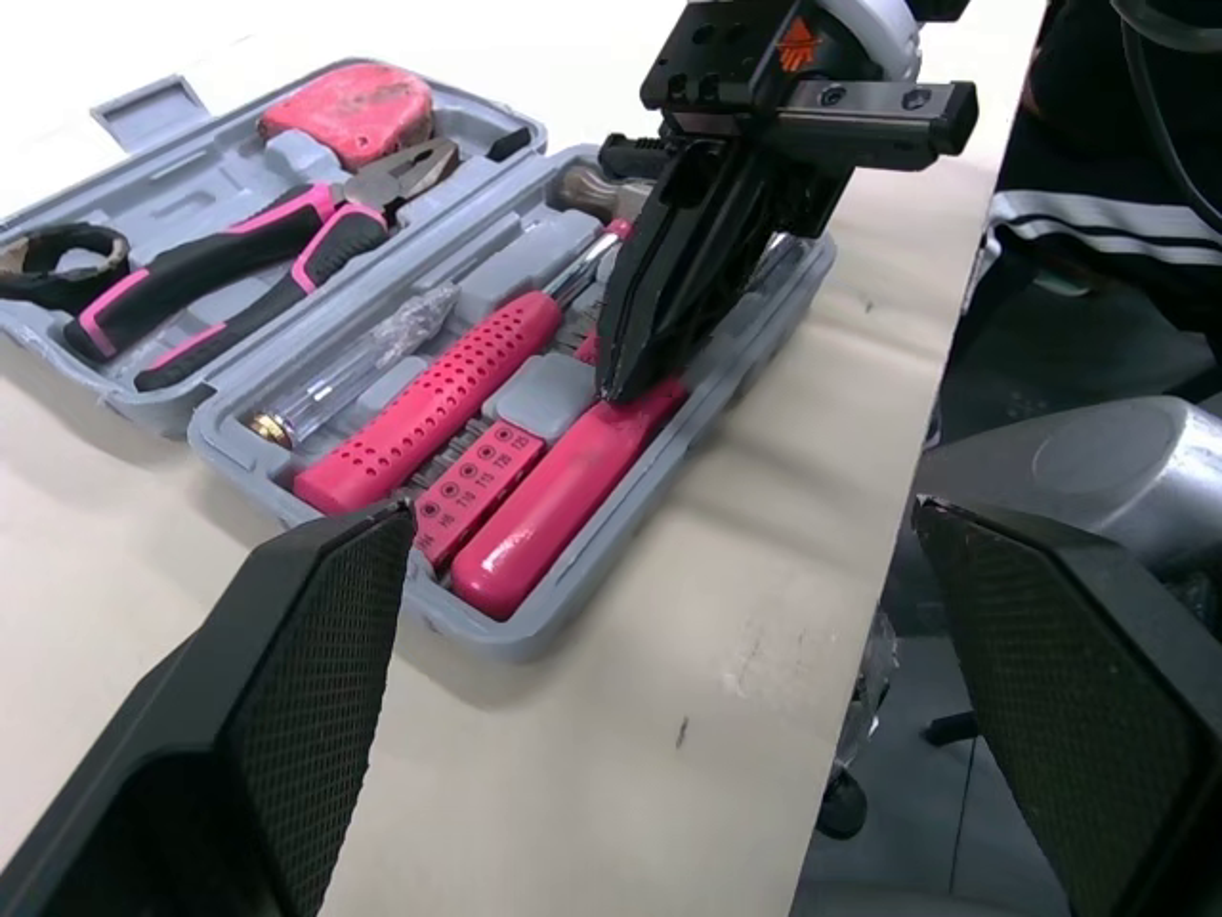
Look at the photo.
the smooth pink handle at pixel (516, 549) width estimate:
2 centimetres
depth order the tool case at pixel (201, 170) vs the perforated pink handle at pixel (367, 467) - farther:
the tool case
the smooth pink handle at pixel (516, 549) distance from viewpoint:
18 centimetres
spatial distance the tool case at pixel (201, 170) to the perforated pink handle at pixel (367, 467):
17 centimetres
